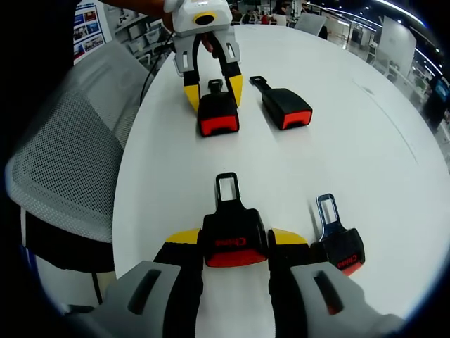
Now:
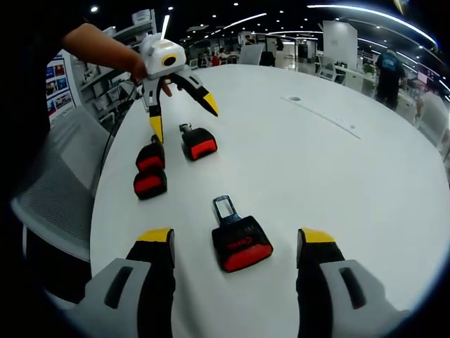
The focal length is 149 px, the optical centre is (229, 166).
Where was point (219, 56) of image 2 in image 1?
[269, 16]
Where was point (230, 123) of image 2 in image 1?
[313, 92]
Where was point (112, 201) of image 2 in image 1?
[154, 162]
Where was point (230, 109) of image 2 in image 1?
[307, 75]
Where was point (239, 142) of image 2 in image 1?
[330, 121]
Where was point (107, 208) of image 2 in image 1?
[147, 172]
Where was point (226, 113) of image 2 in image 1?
[305, 79]
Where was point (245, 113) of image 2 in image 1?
[325, 86]
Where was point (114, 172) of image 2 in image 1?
[158, 120]
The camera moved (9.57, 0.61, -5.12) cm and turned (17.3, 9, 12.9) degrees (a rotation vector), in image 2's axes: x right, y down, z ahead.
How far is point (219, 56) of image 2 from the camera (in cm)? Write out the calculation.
Match in image 1: (269, 16)
Lens distortion: too large to triangulate
Depth ~ 379.6 cm
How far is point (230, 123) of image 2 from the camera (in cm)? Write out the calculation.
Match in image 1: (313, 92)
Lens distortion: too large to triangulate
Depth ~ 34.3 cm
